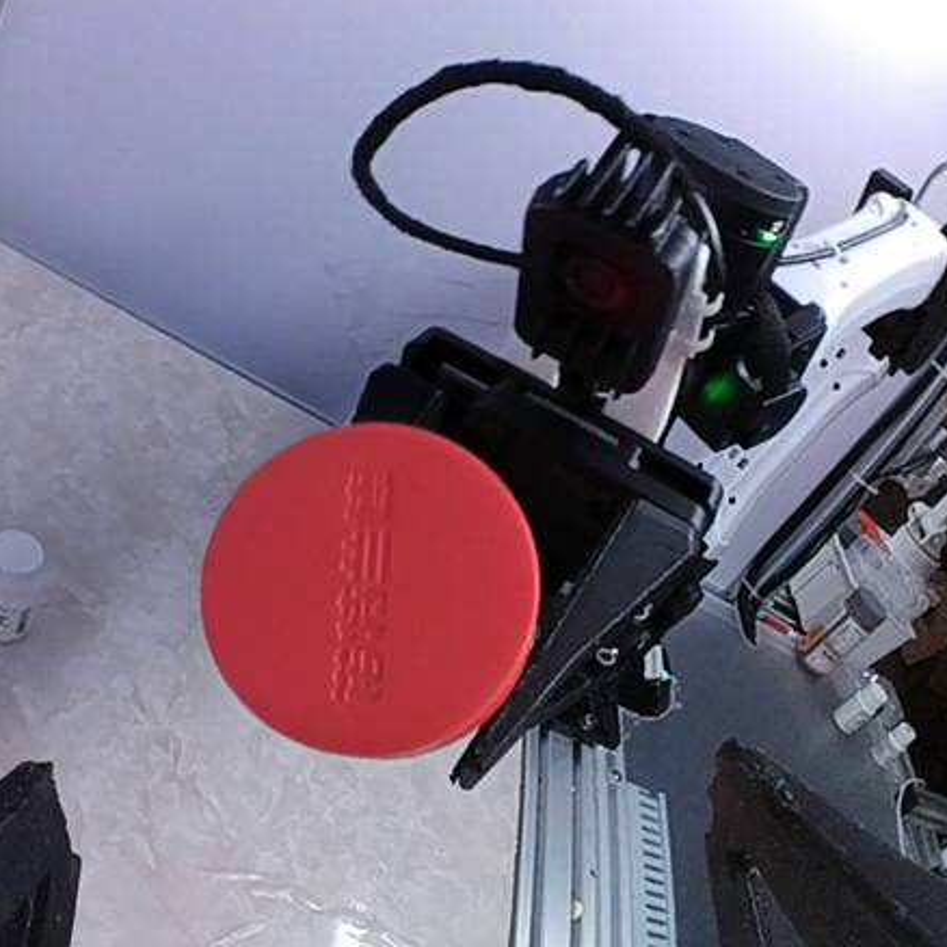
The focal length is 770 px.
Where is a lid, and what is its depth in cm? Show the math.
Position in the image: (372, 567)
Edge pixels: (202, 590), (537, 590)
Span in the image = 537 - 202 = 335 px
Actual span ≈ 4.8 cm
Depth = focal length · actual span / span in the image = 770 · 4.8 / 335 = 11.0 cm
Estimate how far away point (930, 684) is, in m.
2.538
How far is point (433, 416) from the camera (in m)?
0.201
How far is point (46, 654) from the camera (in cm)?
37.9
